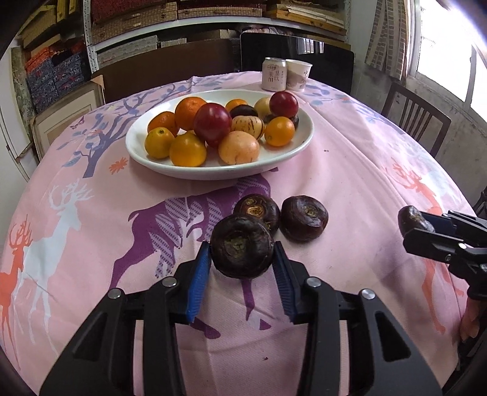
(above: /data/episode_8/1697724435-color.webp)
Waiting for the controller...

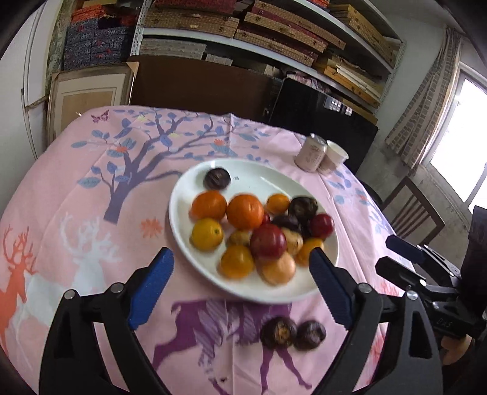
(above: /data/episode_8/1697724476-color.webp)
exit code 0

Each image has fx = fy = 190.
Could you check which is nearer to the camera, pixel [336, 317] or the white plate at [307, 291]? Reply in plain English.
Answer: Pixel [336, 317] is nearer the lens.
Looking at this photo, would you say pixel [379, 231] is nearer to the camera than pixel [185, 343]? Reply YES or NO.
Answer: NO
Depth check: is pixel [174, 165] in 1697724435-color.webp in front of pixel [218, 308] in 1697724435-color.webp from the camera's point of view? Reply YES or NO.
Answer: NO
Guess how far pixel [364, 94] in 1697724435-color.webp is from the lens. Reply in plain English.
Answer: Estimated at 1135mm.
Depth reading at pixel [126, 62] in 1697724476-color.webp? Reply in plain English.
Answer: 682mm from the camera.
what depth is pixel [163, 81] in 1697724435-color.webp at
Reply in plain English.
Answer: 880mm.
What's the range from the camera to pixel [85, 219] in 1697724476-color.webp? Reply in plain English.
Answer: It's roughly 184mm from the lens.
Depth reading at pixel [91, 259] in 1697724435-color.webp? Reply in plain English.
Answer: Close to 128mm.
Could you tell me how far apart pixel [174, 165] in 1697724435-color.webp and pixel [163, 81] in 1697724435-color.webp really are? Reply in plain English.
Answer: Looks like 1053mm.
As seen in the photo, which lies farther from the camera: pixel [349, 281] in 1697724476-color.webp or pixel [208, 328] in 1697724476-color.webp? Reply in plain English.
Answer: Pixel [208, 328] in 1697724476-color.webp is deeper.
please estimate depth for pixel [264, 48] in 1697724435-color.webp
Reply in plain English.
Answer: 2056mm or so.
